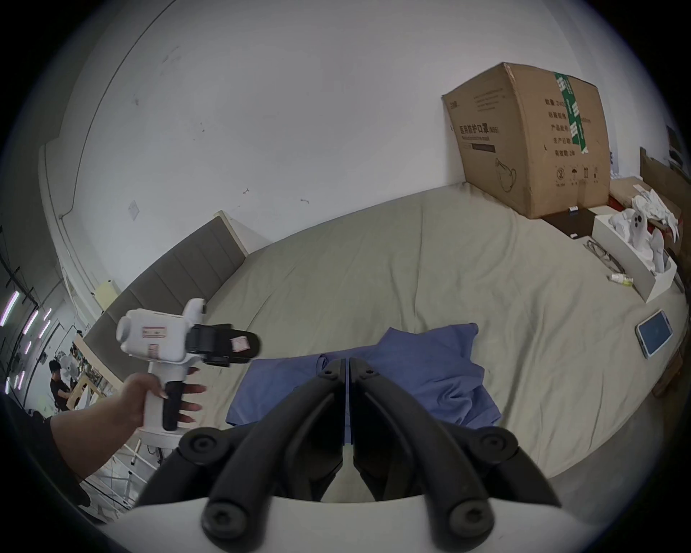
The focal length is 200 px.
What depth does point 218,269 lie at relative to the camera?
1093 mm

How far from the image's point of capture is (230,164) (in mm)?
1032

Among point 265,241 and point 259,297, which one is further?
point 265,241

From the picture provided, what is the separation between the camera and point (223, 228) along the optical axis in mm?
1200

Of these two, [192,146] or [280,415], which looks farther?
[192,146]

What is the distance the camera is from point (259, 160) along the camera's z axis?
1.017 metres

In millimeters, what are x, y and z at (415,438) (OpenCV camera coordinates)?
(21, 48, 47)

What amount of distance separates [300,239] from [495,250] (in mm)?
917

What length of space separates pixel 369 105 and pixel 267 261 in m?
0.978

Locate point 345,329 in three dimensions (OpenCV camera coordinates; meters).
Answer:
(0.000, 0.112, 0.423)

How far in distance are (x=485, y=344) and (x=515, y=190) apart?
1.928 ft

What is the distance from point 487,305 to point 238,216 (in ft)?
4.715

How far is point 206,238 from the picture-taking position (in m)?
1.046

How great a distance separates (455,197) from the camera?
0.789m

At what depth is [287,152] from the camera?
38.70 inches

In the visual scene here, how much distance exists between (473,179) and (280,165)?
105.6 cm

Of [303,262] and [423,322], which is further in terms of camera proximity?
[303,262]

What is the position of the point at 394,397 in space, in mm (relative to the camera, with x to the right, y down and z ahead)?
(19, 47, 69)

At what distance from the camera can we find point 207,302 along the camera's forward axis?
36.98 inches

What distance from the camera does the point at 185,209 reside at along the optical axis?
48.37 inches

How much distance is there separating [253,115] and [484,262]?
4.285ft

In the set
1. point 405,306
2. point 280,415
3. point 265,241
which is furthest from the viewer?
point 265,241

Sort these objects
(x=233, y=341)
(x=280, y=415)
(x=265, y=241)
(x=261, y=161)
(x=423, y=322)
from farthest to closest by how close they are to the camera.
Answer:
(x=265, y=241)
(x=261, y=161)
(x=423, y=322)
(x=233, y=341)
(x=280, y=415)
